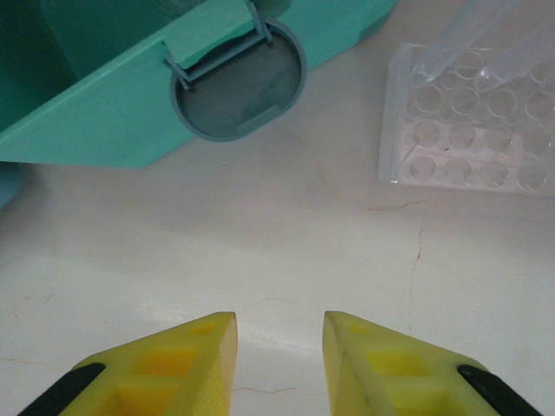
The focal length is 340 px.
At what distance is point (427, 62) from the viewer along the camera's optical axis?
0.602ft

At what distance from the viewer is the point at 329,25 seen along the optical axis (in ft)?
0.52

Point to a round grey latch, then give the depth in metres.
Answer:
(241, 85), 0.121 metres

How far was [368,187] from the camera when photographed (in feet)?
0.72

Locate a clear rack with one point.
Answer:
[468, 130]

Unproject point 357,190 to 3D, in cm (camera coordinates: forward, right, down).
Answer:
(22.2, 5.3, -1.2)

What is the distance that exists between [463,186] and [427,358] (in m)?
0.16

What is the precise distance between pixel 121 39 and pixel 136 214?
0.393ft

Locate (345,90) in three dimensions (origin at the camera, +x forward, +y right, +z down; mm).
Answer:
(219, 45, -76)

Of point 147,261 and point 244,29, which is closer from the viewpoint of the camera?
point 244,29

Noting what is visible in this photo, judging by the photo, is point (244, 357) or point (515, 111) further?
point (244, 357)

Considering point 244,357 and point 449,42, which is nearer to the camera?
point 449,42

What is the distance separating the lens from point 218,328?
7.9 centimetres

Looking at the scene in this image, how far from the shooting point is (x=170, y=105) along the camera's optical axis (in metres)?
0.15

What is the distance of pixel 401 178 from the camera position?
7.65 inches

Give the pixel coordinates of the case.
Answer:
(95, 113)

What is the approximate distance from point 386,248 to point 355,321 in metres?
0.15

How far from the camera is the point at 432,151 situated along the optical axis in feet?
0.62

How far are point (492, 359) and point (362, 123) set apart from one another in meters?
0.17

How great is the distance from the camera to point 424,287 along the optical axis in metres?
0.22
